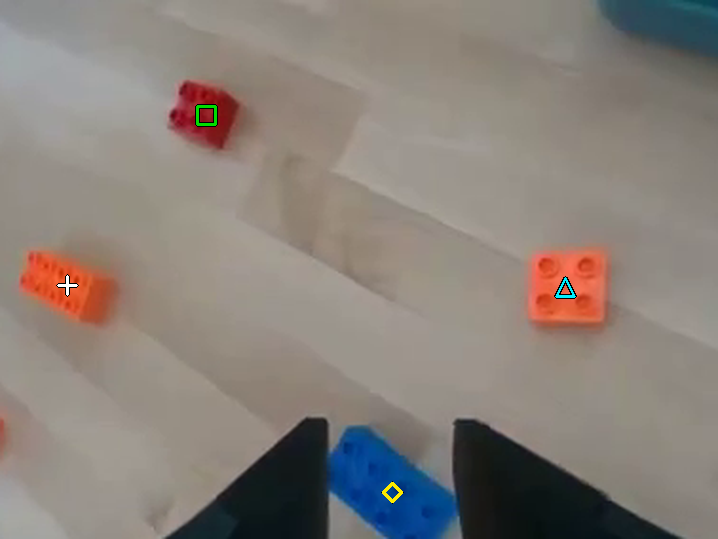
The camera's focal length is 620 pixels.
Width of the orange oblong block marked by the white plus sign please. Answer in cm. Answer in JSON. {"value_cm": 3.5}
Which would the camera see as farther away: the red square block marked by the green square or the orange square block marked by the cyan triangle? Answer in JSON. {"value": "red square block"}
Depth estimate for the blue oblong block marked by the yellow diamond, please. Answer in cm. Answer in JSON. {"value_cm": 29.0}
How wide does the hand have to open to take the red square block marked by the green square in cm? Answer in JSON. {"value_cm": 3.9}
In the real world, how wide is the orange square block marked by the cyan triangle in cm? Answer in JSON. {"value_cm": 3.5}
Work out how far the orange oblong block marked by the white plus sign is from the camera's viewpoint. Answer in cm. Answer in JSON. {"value_cm": 40.3}
